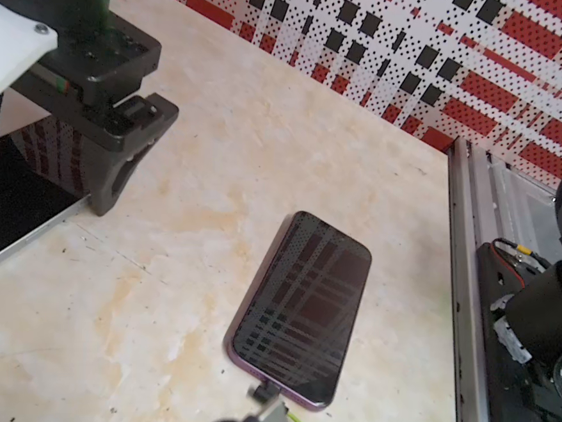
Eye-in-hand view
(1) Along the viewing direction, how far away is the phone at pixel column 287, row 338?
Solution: ~27.6 cm
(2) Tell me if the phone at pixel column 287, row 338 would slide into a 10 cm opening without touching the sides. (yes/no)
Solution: Yes
